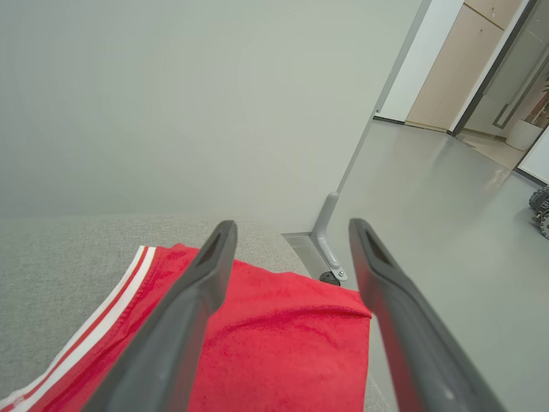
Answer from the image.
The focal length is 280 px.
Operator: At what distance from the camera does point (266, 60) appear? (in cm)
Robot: About 57.6 cm.
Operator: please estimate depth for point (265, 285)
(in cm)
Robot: I'd estimate 28.2 cm.
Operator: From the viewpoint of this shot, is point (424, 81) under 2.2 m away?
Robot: no
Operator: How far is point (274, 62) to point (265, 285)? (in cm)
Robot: It's about 48.3 cm.
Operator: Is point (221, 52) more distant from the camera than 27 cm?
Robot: yes
